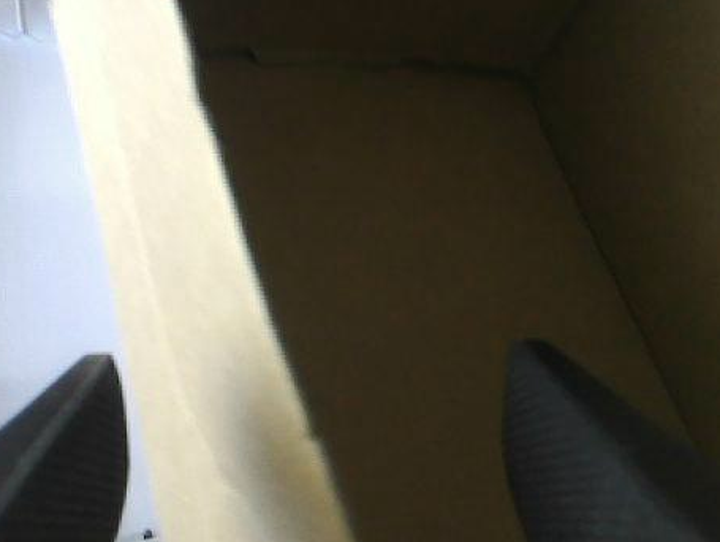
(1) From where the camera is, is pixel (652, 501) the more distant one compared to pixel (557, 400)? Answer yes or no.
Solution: no
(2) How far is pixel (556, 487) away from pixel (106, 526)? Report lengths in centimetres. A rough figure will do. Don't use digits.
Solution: six centimetres
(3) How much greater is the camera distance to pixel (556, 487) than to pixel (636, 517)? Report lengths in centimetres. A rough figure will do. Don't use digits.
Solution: two centimetres
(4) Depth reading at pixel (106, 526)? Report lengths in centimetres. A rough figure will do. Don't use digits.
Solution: eleven centimetres
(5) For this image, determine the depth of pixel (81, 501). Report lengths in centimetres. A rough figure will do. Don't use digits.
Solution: ten centimetres
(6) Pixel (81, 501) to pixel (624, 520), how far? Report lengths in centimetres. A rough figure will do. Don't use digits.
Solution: six centimetres
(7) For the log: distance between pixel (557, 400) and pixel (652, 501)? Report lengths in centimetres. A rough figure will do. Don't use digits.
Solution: two centimetres
